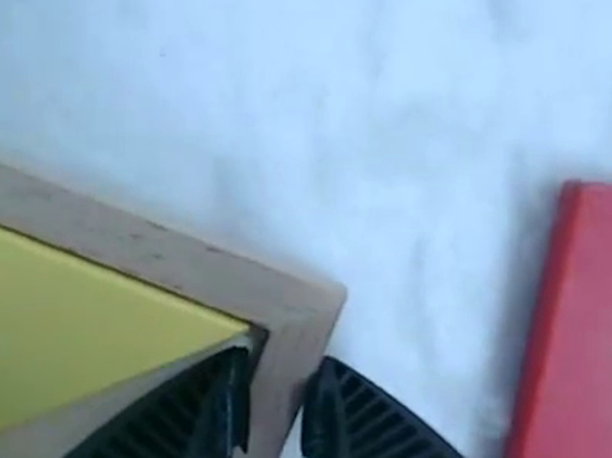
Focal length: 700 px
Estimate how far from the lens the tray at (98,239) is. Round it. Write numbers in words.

Twelve centimetres.

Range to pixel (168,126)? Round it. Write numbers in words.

Twelve centimetres.

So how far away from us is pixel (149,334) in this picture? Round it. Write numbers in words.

Thirteen centimetres.

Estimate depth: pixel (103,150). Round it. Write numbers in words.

Twelve centimetres.

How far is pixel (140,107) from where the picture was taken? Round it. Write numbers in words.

Twelve centimetres.

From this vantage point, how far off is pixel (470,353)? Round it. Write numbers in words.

Twelve centimetres.

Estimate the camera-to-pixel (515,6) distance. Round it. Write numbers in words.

Eleven centimetres.

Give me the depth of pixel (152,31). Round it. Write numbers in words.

Twelve centimetres.

